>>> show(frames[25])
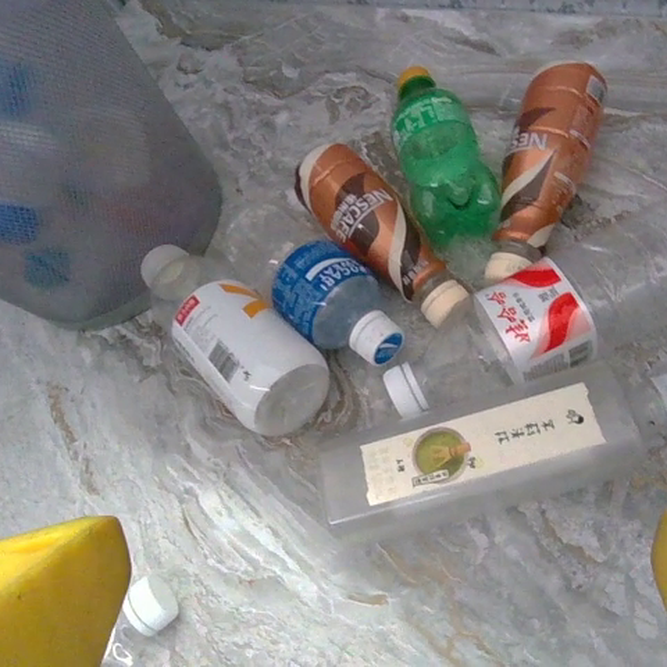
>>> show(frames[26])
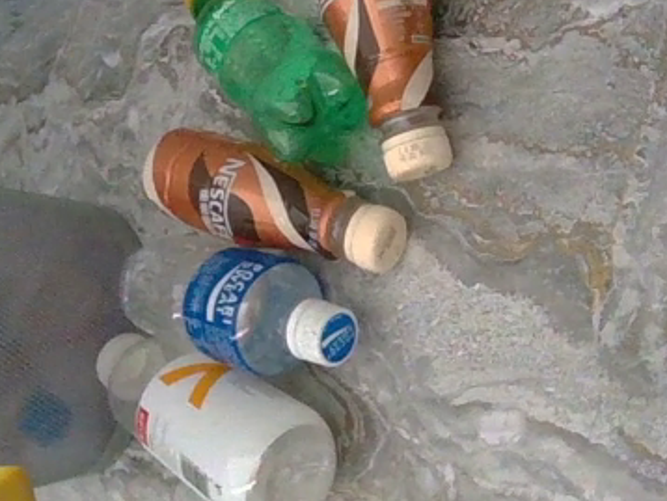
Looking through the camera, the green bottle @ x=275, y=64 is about 14.8 in away.
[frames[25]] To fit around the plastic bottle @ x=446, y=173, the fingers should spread 2.2 in.
